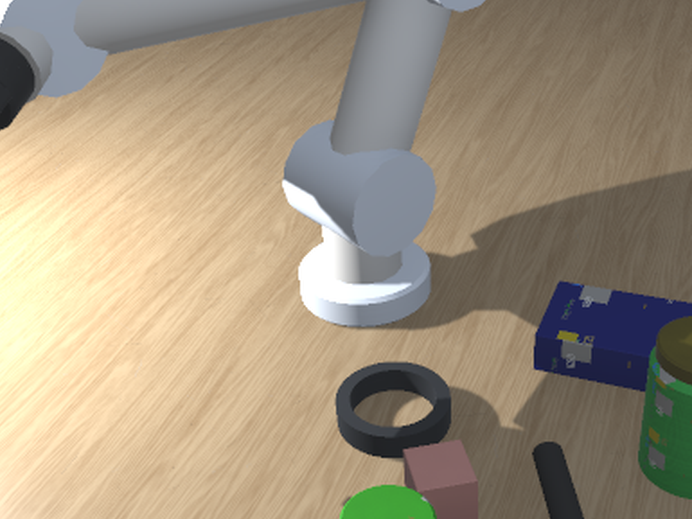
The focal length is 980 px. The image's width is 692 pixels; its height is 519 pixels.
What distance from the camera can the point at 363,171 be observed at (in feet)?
2.990

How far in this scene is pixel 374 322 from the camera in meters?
0.985

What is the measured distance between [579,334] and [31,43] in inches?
21.45

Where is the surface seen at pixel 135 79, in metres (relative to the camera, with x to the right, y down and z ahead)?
(-0.347, -0.296, 1.615)

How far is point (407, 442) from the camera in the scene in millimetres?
824

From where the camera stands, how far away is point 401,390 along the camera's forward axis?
90.5 cm

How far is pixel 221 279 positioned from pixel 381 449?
337mm

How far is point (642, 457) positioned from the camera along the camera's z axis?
0.787m

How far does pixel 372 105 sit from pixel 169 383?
327mm

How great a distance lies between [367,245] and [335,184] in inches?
2.59

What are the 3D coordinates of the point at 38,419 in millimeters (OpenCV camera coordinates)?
(-286, 149, 907)

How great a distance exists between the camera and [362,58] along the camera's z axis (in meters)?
0.919

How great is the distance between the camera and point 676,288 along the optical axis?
1.012 m

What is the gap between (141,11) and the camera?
867mm

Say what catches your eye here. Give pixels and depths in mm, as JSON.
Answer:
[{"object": "cube", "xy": [444, 482], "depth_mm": 741}]
